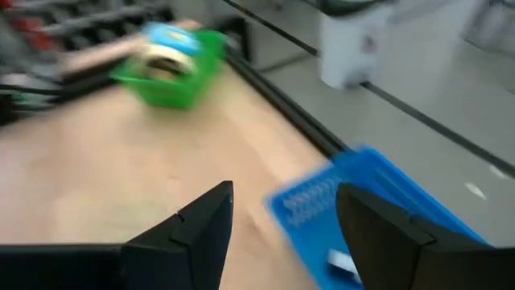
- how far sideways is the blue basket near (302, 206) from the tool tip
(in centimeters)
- Right by 3 centimetres.
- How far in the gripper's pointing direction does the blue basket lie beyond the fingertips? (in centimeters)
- About 10 centimetres.
